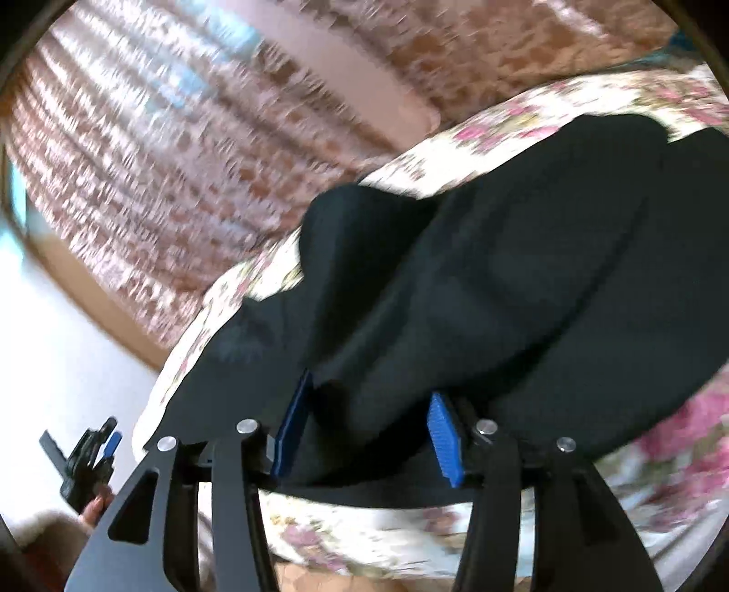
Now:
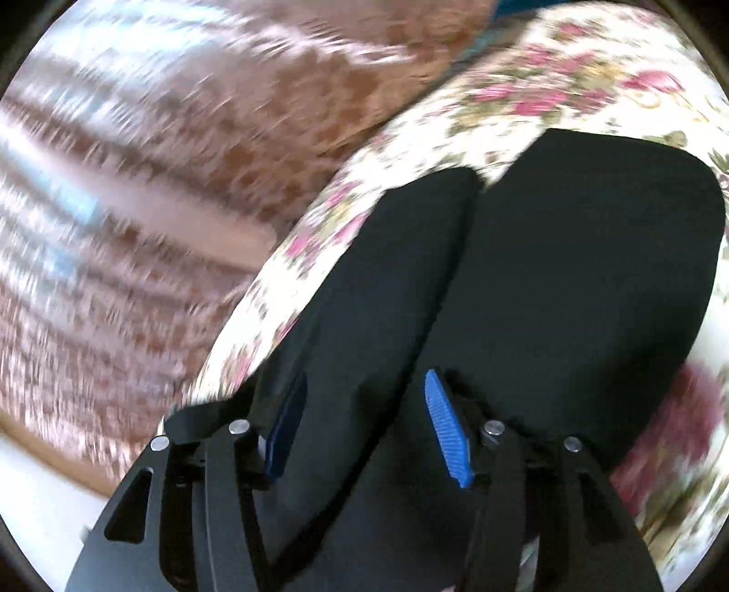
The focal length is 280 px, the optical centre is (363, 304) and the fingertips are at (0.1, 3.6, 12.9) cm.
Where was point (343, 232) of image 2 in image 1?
[531, 132]
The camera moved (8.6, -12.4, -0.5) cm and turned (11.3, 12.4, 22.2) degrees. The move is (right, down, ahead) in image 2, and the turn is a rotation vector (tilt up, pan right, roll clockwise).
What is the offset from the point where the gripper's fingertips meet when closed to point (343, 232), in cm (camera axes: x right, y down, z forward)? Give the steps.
Same point in image 1: (531, 132)
Lens distortion: too large to triangulate
Depth ≈ 33.5 cm
Right of the camera ≈ -2.4 cm
Down from the camera ≈ -8.9 cm
From the fingertips = (right, down, depth) - fingertips = (-2.4, -8.9, 33.5) - (0.1, 3.6, 12.9) = (-2.5, -12.5, 20.6) cm
Between the fingers? no
